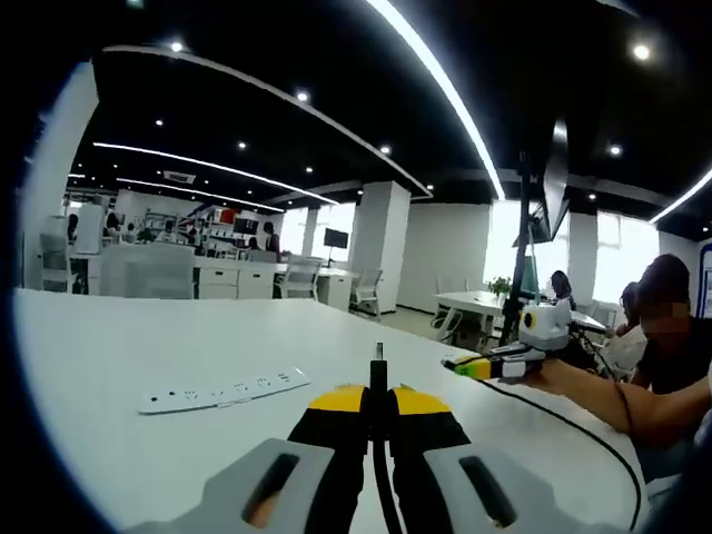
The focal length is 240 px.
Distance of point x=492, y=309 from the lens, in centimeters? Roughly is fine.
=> 182 centimeters
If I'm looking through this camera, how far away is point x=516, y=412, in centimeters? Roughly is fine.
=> 30 centimeters
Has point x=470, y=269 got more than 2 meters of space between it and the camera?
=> Yes
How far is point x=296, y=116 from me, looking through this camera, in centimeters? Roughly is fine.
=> 274 centimeters
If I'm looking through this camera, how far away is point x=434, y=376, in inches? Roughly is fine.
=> 18 inches
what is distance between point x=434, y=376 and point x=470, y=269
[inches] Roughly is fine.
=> 187 inches
